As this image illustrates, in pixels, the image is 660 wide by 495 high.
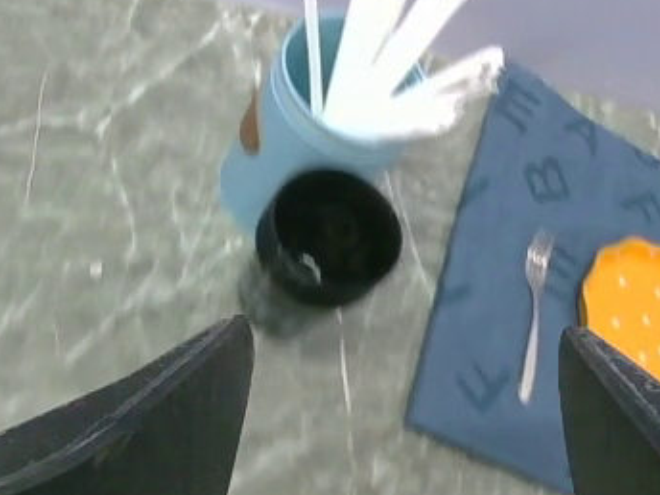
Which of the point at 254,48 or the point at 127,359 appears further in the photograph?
the point at 254,48

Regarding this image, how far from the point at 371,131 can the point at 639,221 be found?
0.41m

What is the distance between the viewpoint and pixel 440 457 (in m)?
0.57

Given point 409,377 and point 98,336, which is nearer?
point 98,336

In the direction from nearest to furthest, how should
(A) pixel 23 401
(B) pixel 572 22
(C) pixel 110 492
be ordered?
(C) pixel 110 492 < (A) pixel 23 401 < (B) pixel 572 22

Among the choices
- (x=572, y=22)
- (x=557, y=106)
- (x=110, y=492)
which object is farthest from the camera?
(x=557, y=106)

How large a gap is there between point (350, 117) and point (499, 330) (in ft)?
0.77

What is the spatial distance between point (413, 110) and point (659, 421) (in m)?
0.43

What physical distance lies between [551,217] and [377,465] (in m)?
0.31

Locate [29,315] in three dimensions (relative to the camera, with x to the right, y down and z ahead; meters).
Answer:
(-0.191, 0.044, 0.513)

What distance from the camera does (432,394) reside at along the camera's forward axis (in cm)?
58.7

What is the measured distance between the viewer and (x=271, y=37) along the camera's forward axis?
69.3cm

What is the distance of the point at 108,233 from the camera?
557mm

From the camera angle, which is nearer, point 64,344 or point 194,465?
point 194,465

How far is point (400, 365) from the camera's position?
597 millimetres

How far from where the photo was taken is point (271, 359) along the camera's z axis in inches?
22.05

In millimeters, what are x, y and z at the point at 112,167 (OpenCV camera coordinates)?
(-158, -59, 580)

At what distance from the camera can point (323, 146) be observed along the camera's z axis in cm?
49.2

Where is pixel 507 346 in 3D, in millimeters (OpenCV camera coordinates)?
(154, 86, 636)

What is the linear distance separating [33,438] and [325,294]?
0.38m

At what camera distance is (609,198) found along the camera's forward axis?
0.77 m

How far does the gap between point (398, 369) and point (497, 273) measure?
141 mm

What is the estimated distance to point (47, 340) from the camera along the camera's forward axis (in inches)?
20.10
